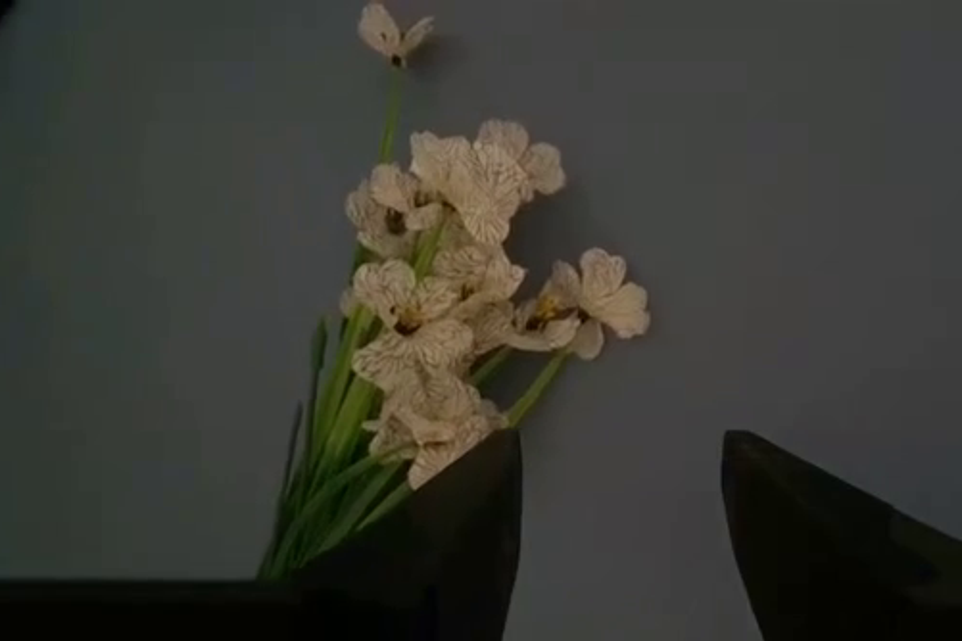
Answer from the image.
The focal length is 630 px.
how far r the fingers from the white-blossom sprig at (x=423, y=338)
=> 3 inches.
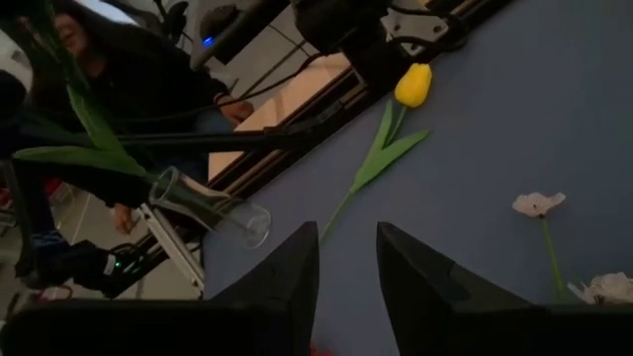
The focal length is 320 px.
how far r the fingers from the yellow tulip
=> 11 inches.
